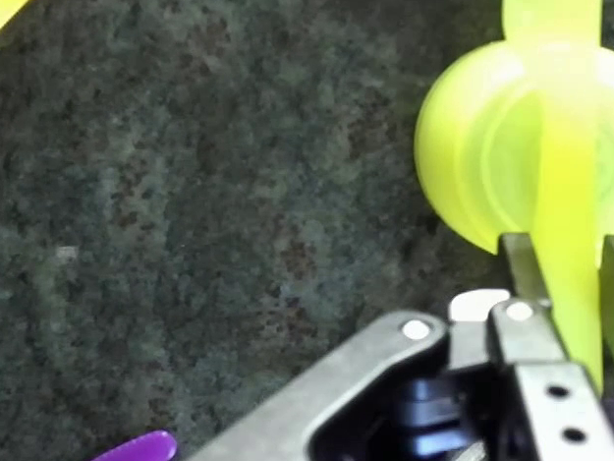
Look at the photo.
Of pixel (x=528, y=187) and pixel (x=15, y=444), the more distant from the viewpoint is pixel (x=15, y=444).
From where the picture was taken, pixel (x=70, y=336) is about 0.28m away.
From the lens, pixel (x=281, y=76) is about 0.25m away.
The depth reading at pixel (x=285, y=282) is 0.27m.
